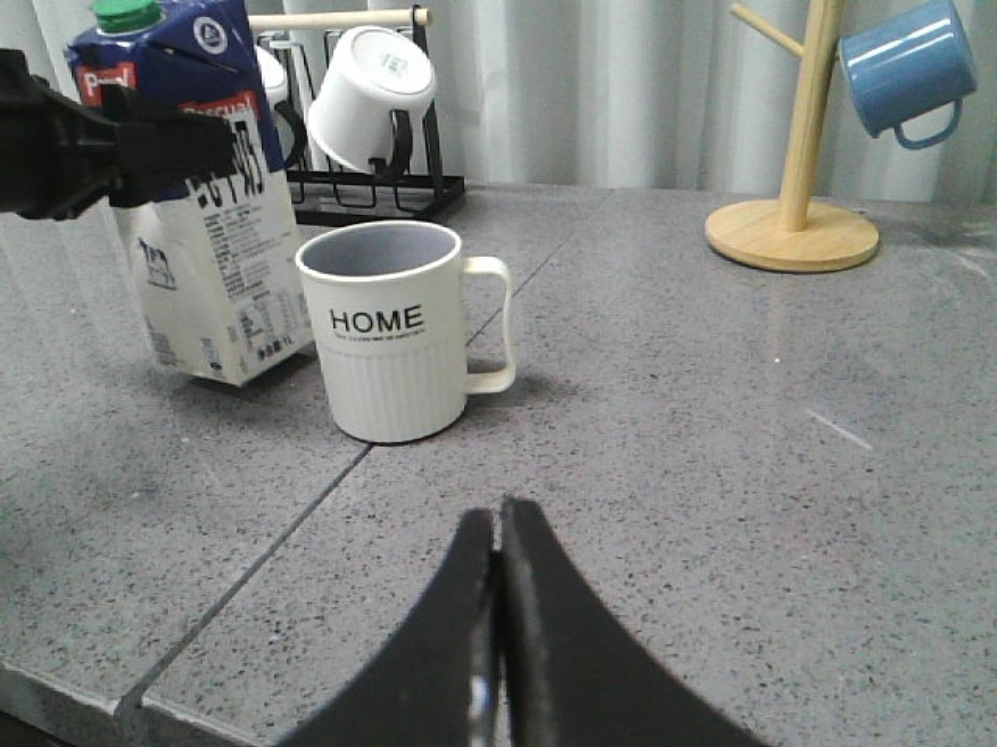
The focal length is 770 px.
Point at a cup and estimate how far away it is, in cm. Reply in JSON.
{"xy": [382, 280], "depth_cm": 35.1}
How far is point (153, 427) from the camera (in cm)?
42.8
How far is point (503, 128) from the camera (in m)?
0.794
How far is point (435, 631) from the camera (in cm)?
7.9
